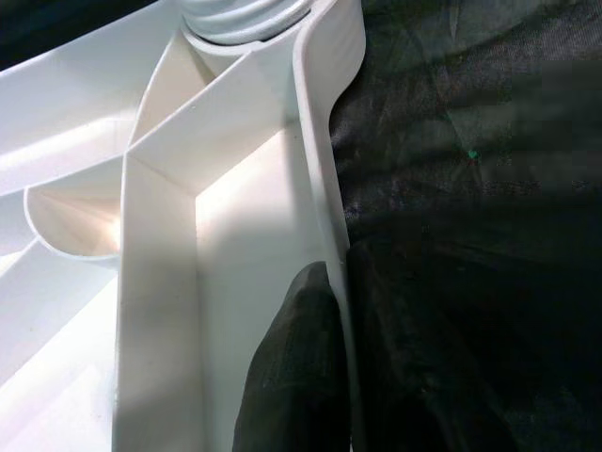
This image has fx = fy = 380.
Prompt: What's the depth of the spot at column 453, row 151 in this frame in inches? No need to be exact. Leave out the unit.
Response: 4

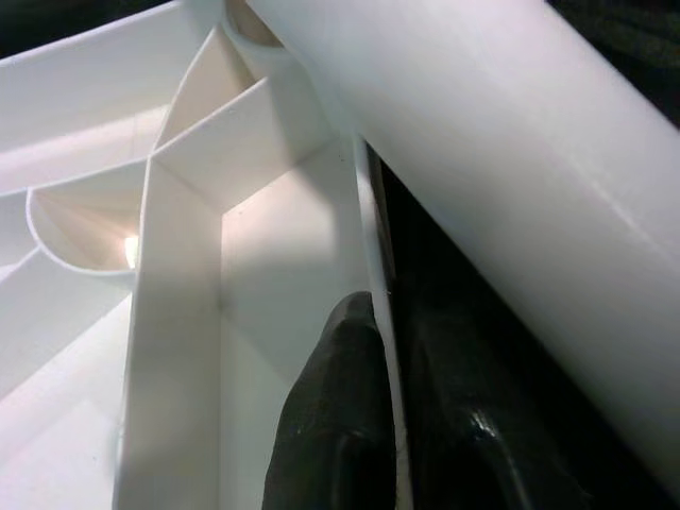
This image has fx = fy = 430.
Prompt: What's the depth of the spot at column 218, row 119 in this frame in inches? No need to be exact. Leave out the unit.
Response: 5

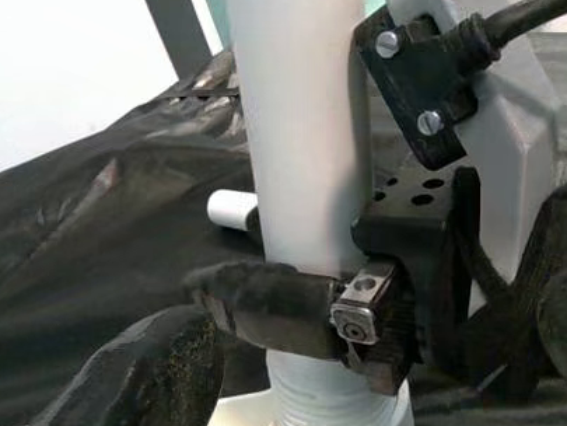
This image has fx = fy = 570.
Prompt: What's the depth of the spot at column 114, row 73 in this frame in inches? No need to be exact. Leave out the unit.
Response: 25

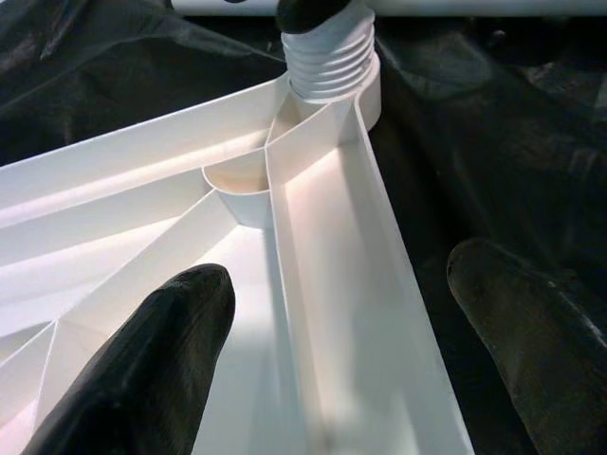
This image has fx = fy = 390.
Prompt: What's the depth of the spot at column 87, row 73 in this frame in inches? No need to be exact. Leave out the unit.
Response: 11

